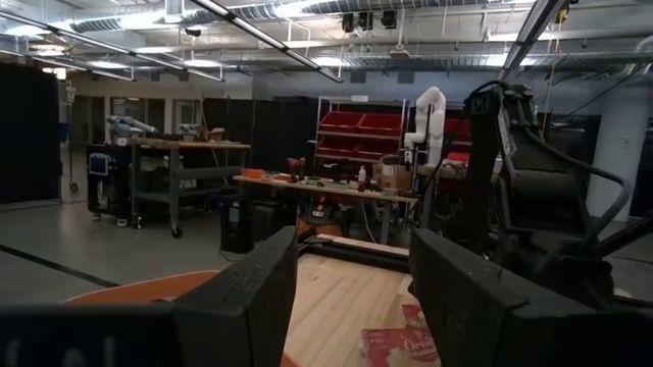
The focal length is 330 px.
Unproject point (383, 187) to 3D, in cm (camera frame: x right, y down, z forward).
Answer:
(51.4, 0.5, 312.4)

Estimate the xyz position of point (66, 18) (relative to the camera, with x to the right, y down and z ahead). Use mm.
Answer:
(-3738, -2397, 4668)

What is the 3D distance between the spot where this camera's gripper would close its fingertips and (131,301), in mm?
340

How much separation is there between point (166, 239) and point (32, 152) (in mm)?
2233

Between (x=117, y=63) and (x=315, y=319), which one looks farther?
(x=117, y=63)

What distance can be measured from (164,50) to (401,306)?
5825 millimetres

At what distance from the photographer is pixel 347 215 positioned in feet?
11.137

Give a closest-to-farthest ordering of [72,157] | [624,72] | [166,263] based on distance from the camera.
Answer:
[166,263] < [624,72] < [72,157]

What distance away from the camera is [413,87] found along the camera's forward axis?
5123 mm

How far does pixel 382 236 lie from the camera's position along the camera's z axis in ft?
10.482

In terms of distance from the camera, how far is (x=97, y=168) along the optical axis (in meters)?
3.989

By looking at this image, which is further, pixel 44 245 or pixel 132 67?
pixel 132 67

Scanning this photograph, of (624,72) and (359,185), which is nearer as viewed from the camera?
(359,185)

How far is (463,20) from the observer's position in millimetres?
4161

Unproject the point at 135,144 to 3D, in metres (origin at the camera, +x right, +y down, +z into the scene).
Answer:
(-2.185, -0.478, 3.706)

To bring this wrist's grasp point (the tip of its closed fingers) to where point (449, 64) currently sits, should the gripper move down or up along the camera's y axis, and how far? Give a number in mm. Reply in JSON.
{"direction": "up", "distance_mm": 1825}

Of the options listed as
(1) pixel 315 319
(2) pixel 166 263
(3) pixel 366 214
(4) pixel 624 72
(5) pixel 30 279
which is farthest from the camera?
(4) pixel 624 72

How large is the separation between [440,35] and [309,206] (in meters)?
2.908

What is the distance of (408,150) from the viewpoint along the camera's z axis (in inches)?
114.37

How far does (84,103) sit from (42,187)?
5.266 ft

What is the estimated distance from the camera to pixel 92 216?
4339 millimetres

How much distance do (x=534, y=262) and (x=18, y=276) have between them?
3509mm

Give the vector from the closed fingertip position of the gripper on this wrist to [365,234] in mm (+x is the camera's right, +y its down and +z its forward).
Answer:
(372, 480, 3299)

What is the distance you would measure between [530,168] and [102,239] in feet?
13.773

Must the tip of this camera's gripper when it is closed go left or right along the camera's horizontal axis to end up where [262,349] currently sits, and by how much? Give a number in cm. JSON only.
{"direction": "left", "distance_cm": 2.4}

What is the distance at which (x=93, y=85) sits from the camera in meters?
5.288

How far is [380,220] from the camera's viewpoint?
11.312 feet
